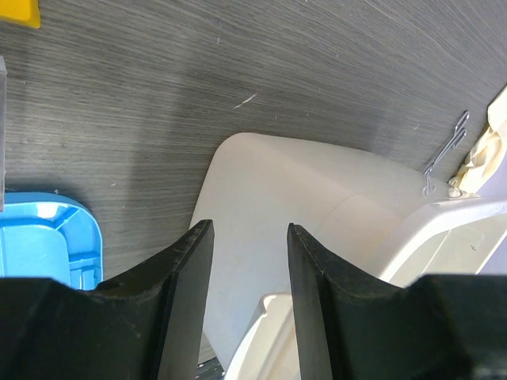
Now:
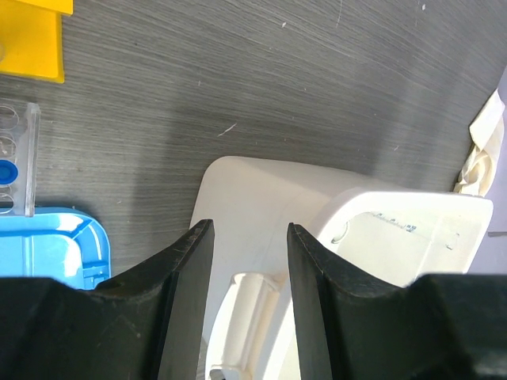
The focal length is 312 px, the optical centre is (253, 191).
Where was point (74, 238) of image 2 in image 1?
[57, 229]
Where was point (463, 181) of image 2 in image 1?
[470, 164]
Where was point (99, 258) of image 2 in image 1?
[88, 249]
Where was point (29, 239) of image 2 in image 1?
[2, 231]
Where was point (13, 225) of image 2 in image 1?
out of view
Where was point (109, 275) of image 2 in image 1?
[101, 268]
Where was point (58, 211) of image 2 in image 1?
[37, 200]
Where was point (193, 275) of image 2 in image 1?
on the gripper
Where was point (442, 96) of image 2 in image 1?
[472, 71]
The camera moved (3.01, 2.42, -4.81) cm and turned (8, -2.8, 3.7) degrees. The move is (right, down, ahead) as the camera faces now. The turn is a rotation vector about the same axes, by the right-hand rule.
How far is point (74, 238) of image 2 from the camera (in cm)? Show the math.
In image 1: (57, 229)
Lens distortion: small
Without the rotation = (57, 229) rotated by (-8, 2.8, -3.7) degrees = (76, 285)
Shift in y = 285 - 238 = 47 px
Pixels from centre = 285 - 191 = 94 px
Depth = (focal length * move down - pixels from centre * move ahead) / shift = (312 * 2.42 - 94 * (-4.81)) / 47 = (755.04 - (-452.14)) / 47 = 1207.18 / 47 = 25.7 cm
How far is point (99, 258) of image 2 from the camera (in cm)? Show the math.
In image 1: (88, 249)
Lens distortion: small
Without the rotation = (88, 249) rotated by (-8, 2.8, -3.7) degrees = (107, 304)
Shift in y = 304 - 258 = 46 px
Pixels from centre = 304 - 191 = 113 px
Depth = (focal length * move down - pixels from centre * move ahead) / shift = (312 * 2.42 - 113 * (-4.81)) / 46 = (755.04 - (-543.53)) / 46 = 1298.57 / 46 = 28.2 cm
